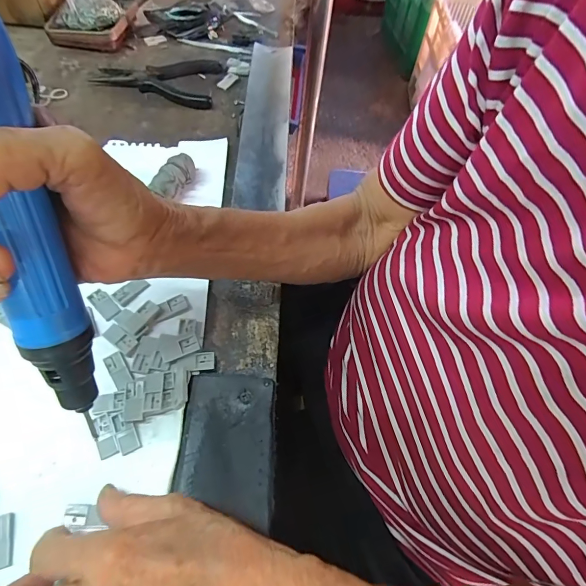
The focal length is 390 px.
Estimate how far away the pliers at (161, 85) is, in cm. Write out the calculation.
Edges: (95, 75), (224, 75)
True size parallel to the image plane ≈ 15.6 cm
Apparent size = 224 - 95 = 129 px
Depth = focal length · true size / apparent size = 390 · 15.6 / 129 = 47.2 cm
